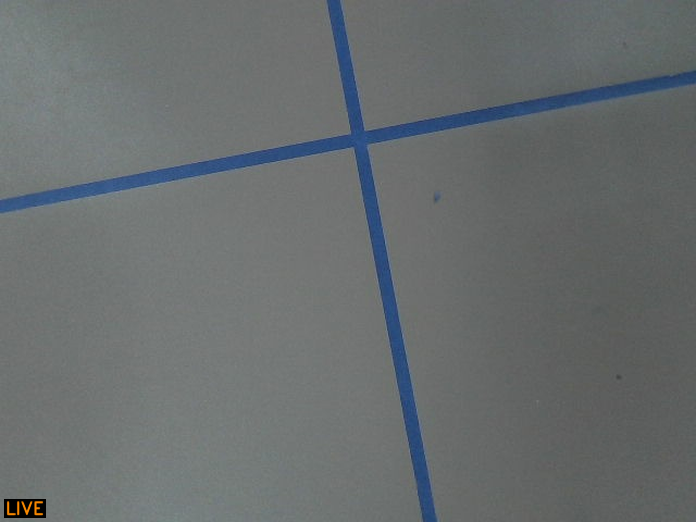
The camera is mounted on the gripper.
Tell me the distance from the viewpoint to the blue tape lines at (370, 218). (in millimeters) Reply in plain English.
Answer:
Somewhere near 367 millimetres.
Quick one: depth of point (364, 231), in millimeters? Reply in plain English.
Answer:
The camera is 368 millimetres from point (364, 231).
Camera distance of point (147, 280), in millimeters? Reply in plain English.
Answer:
It's about 371 millimetres away.
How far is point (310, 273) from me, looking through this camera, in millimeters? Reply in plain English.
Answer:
It's about 368 millimetres away.
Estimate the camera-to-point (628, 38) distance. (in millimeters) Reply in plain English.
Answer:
366 millimetres or so.
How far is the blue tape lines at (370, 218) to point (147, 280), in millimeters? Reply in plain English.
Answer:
170 millimetres or so.
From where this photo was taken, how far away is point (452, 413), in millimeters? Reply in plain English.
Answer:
Depth: 363 millimetres.
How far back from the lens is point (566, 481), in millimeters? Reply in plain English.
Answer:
About 359 millimetres from the camera.
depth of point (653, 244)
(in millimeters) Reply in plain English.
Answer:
The camera is 361 millimetres from point (653, 244).
